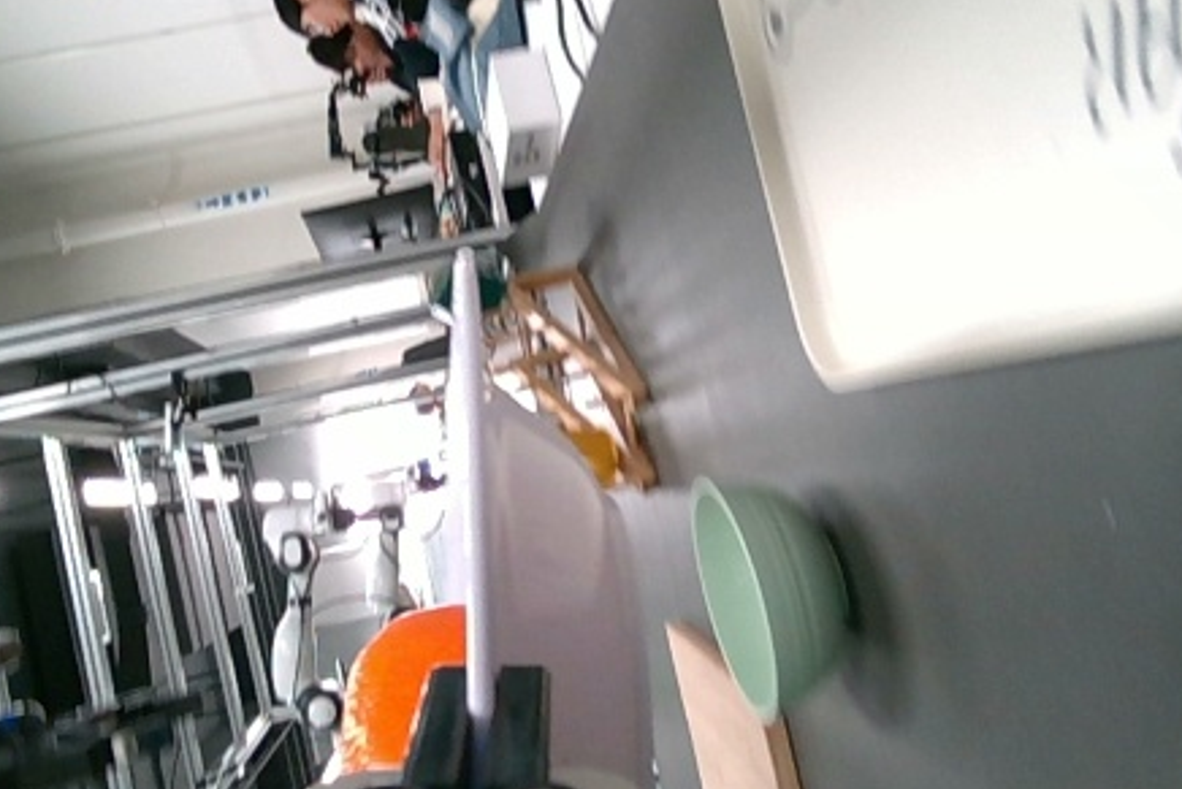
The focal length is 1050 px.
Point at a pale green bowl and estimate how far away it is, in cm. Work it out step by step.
Location: (765, 559)
Opposite edges: (748, 485), (800, 695)
Size in the image = √((800 − 748)² + (695 − 485)²) = 216 px
Real size ≈ 11.2 cm
Depth = focal length × real size / size in the image = 1050 × 11.2 / 216 = 54.4 cm
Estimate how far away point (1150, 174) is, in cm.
26.7
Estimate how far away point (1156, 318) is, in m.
0.276
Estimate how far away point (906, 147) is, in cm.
38.9
